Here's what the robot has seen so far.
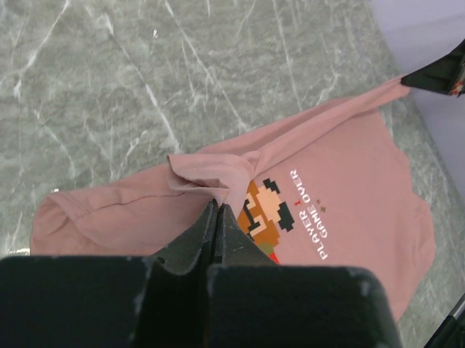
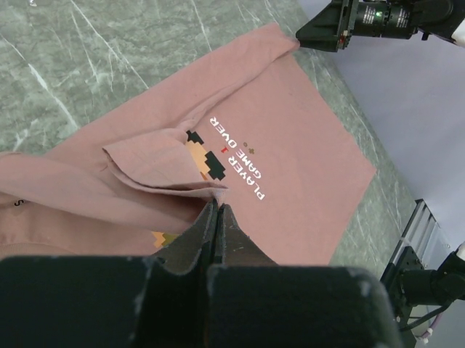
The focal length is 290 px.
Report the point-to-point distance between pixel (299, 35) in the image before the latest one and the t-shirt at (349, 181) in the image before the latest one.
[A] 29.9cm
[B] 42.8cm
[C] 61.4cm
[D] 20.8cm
A

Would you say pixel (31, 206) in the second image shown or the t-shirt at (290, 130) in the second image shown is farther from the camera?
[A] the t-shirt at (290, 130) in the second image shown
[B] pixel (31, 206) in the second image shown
A

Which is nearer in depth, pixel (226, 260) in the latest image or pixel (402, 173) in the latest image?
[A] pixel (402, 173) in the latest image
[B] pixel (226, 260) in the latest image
B

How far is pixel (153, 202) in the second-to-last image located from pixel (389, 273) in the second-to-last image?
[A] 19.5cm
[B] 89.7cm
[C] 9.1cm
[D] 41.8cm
D

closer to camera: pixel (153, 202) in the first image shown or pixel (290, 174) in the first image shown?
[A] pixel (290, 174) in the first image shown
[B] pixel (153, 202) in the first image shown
B

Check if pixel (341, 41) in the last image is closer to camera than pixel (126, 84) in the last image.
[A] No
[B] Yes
A

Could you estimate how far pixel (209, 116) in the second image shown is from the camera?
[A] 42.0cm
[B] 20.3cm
A

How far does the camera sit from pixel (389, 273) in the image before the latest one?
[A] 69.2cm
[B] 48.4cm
B

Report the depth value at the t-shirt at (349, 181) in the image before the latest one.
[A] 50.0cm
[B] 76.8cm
A

